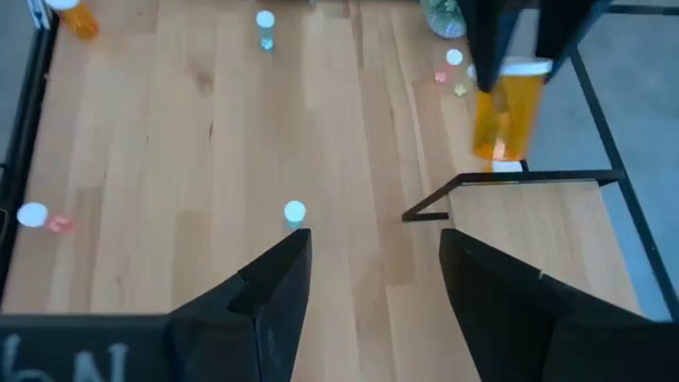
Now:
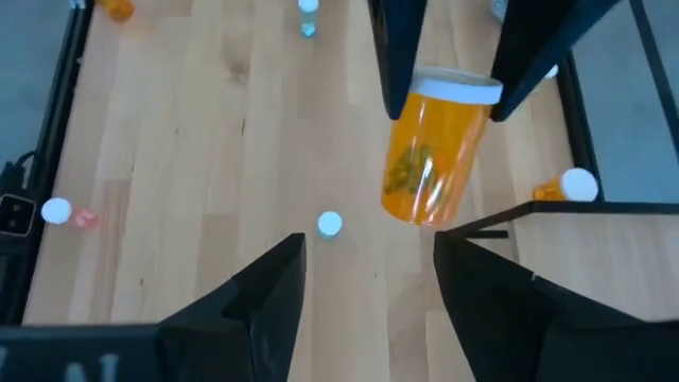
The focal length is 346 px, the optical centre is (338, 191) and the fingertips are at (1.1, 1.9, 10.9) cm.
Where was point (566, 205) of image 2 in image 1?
[490, 175]
